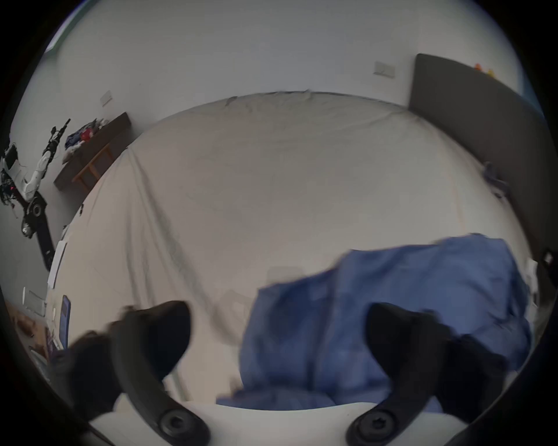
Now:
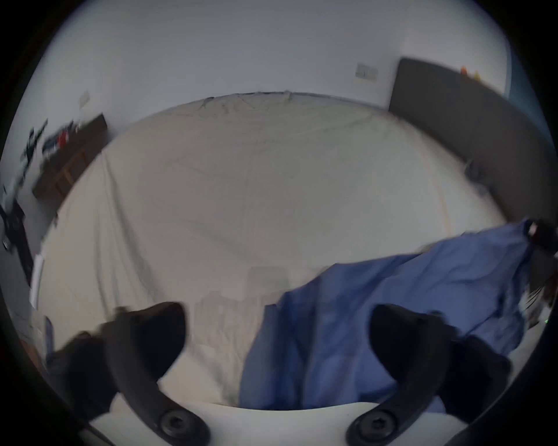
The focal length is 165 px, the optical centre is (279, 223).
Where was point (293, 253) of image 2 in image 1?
[316, 238]
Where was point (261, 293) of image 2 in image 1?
[286, 272]
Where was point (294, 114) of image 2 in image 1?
[316, 113]
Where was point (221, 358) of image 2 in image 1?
[245, 331]
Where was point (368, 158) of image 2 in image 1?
[387, 156]
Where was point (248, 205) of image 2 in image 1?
[275, 196]
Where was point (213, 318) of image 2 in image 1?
[241, 293]
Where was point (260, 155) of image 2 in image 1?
[285, 152]
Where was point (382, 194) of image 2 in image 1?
[399, 190]
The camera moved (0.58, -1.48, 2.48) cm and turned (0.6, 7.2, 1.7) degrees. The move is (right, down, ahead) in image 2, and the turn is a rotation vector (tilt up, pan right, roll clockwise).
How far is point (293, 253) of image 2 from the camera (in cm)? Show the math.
In image 1: (316, 238)
Lens distortion: small
Without the rotation = (316, 238) rotated by (-0.6, -7.2, -1.7) degrees = (295, 239)
Disparity in y = 239 - 253 = -14 px
Pixels from centre = 239 - 223 = 16 px
Depth = (focal length * move down - pixels from centre * move ahead) / disparity = (165 * (-1.48) - 16 * 2.48) / (-14) = (-244.2 - 39.68) / (-14) = -283.88 / (-14) = 20.3 cm
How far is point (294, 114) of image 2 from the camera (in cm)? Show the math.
In image 1: (316, 113)
Lens distortion: too large to triangulate
Estimated depth ~ 52.6 cm
